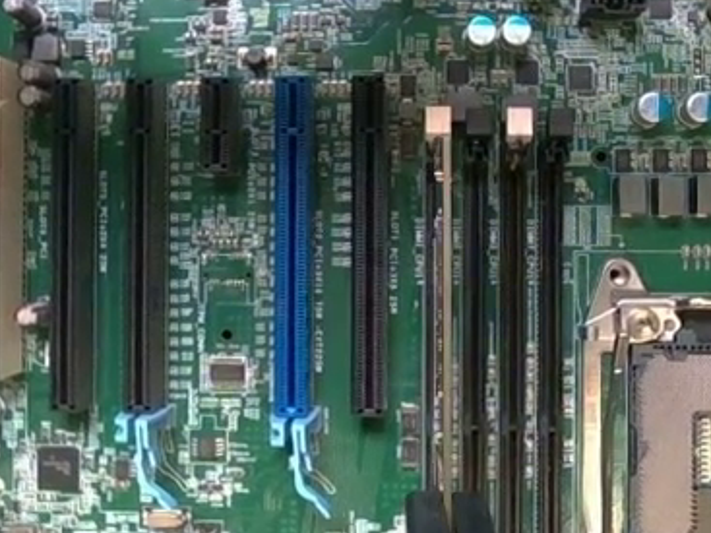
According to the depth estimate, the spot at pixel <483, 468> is 8.2 inches from the camera.
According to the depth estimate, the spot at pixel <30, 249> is 8.5 inches from the camera.
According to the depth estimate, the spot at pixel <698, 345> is 8.0 inches from the camera.
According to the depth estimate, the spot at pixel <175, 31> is 8.3 inches from the camera.
